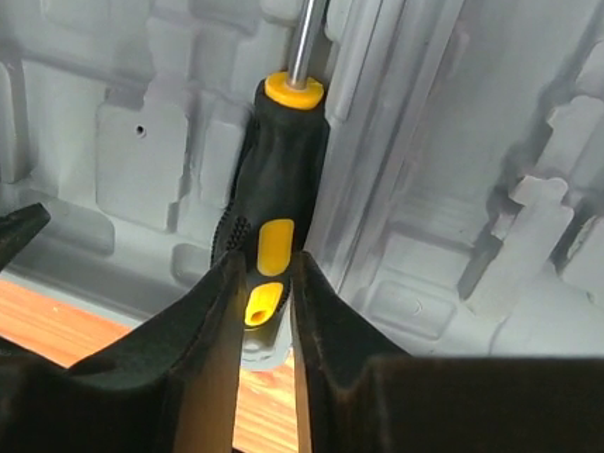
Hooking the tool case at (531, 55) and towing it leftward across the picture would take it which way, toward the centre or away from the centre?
Toward the centre.
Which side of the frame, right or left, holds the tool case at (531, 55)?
Right.
